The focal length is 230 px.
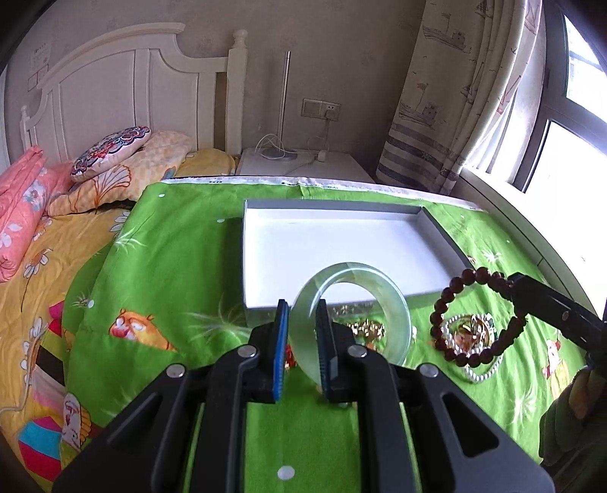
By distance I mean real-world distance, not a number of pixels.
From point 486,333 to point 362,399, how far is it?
23.2 centimetres

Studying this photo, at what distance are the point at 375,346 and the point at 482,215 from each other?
520mm

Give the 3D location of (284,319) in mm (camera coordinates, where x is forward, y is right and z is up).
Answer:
(106, -9, -33)

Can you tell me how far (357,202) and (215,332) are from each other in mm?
260

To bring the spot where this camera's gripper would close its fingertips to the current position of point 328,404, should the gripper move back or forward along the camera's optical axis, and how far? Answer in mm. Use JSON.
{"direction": "forward", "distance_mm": 23}

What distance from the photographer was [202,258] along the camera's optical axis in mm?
251

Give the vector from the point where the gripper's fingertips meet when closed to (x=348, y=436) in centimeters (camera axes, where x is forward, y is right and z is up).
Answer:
(0.4, 3.6, -10.7)

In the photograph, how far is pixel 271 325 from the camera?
10.1 centimetres

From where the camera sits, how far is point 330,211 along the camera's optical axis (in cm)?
33.4

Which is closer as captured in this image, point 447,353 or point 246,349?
point 246,349

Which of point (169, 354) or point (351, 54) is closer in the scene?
point (169, 354)

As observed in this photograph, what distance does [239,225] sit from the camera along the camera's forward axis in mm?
302

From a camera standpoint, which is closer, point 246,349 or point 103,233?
point 246,349

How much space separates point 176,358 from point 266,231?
0.619 ft

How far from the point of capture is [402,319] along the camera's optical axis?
0.13 meters

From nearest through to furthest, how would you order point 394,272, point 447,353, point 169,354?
point 169,354 → point 447,353 → point 394,272

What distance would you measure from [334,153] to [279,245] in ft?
2.96

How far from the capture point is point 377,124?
990 millimetres

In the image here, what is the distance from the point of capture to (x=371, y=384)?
0.207 ft

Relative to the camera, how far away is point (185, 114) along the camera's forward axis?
79.9cm

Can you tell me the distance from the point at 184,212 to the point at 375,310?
0.945 ft

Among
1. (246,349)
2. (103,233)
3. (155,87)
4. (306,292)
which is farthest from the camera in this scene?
(155,87)

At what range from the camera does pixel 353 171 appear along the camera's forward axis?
0.90m

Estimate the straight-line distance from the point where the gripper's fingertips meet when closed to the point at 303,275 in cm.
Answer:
12.2

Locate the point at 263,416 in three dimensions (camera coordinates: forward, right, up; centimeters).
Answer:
(14.1, -3.0, -12.4)

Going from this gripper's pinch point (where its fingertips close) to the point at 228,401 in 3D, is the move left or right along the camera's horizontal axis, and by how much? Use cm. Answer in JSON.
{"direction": "left", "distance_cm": 2.1}

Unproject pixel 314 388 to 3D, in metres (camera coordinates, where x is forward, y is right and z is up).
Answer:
(0.164, 0.010, -0.111)
